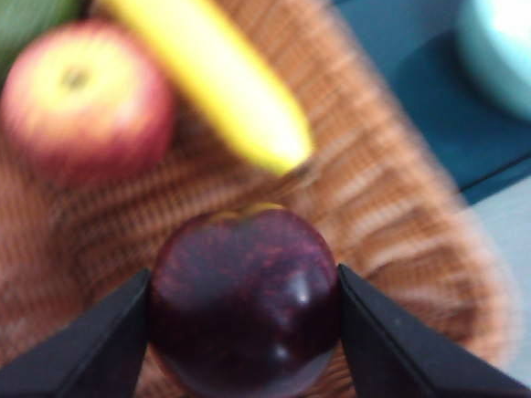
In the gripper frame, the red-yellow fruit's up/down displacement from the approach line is 4.3 cm up.
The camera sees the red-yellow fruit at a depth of 16.2 cm.
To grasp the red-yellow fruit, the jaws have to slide left.
